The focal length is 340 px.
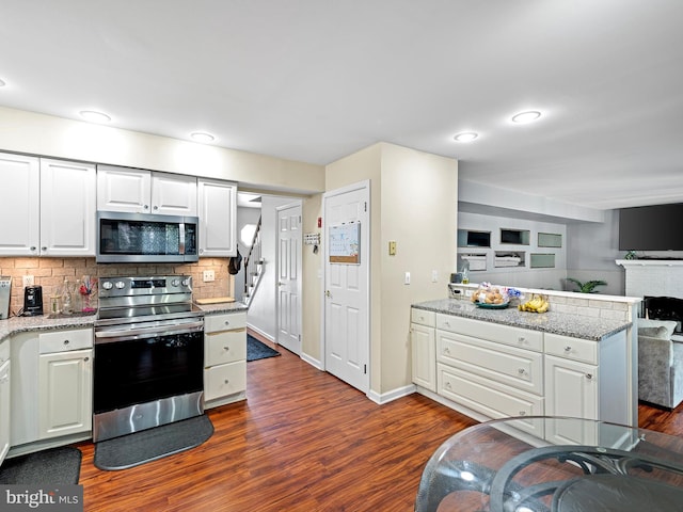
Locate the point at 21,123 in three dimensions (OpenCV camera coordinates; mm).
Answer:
(-2366, -983, 2484)

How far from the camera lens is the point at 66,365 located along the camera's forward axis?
2.39 m

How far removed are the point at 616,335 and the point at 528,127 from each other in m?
1.73

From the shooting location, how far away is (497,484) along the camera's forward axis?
101cm

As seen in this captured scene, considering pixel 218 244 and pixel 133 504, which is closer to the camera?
pixel 133 504

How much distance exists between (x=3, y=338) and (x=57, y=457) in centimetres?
89

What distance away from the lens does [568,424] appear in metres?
1.42

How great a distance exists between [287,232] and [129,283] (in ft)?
7.17

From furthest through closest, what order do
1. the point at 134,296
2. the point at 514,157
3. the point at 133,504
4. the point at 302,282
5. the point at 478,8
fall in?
the point at 302,282, the point at 514,157, the point at 134,296, the point at 133,504, the point at 478,8

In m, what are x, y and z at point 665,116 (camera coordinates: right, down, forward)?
(2.48, -1.06, 2.57)

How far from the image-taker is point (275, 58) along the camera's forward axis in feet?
5.99

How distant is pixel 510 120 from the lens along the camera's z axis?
2652mm

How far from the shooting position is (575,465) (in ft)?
3.59

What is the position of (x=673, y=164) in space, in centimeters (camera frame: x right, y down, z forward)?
(393, -108, 396)

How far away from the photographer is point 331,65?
1.90 meters

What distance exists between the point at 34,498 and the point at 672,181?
298 inches

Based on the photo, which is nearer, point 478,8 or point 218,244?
point 478,8

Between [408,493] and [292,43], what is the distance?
2567 millimetres

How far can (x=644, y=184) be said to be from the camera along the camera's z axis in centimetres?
502

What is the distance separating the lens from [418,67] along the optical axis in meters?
1.92

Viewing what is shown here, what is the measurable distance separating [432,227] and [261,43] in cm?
242

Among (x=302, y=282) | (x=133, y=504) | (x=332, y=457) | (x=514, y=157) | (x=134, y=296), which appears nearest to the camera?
(x=133, y=504)

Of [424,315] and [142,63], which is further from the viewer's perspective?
[424,315]
